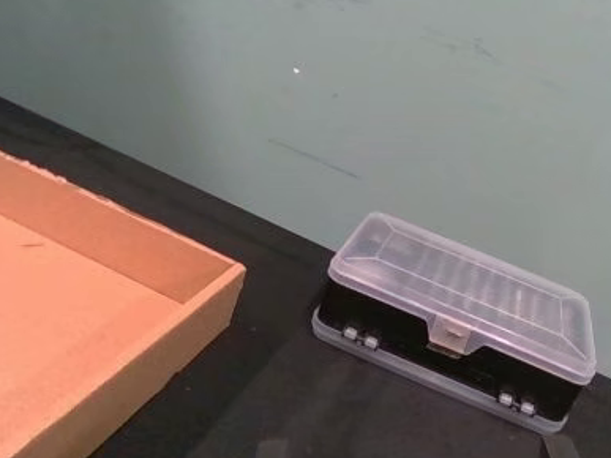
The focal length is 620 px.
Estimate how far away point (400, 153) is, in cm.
69.6
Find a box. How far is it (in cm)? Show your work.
Pixel: (472, 326)
Edges: (328, 267), (592, 376)
Apparent span = √((592 − 328)² + (376 − 267)²) = 286 px
Physical span ≈ 15.1 cm
Distance = focal length × physical span / apparent span = 620 × 15.1 / 286 = 32.7 cm
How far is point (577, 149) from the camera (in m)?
0.628
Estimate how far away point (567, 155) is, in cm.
63.3
